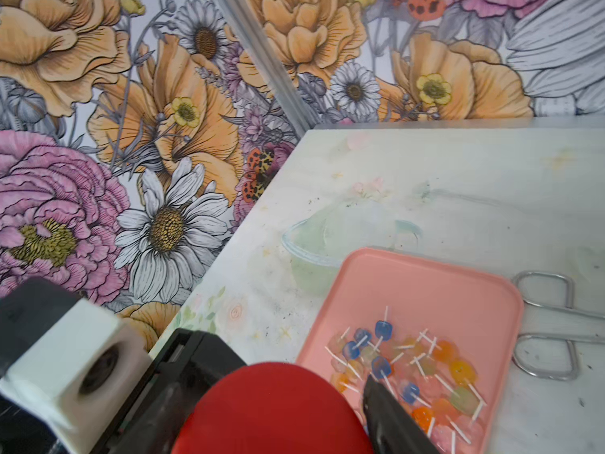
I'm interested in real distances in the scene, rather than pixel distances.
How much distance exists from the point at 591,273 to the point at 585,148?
16.2 cm

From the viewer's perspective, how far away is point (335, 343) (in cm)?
38.2

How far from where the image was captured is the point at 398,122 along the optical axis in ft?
1.938

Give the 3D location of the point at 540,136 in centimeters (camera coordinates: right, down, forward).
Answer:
(32.4, -11.5, 41.1)

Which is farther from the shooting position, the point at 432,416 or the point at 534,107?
the point at 534,107

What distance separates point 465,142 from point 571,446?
1.234 feet

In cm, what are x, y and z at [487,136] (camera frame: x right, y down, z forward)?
(28.2, -12.8, 45.4)

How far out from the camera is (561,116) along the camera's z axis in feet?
1.440

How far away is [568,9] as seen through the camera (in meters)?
0.352

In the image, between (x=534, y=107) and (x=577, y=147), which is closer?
(x=577, y=147)

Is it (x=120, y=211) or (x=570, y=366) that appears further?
(x=120, y=211)

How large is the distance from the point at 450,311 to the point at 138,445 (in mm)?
355

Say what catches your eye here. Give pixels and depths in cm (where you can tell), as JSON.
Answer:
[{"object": "red lid", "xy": [269, 418]}, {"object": "pale green bowl", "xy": [323, 240], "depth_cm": 50.8}]

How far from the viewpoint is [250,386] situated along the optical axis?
3.09 inches

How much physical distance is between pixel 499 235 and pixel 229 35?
632mm

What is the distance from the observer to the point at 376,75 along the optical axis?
555 millimetres

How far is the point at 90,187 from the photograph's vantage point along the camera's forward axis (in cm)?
49.3

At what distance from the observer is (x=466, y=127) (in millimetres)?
484
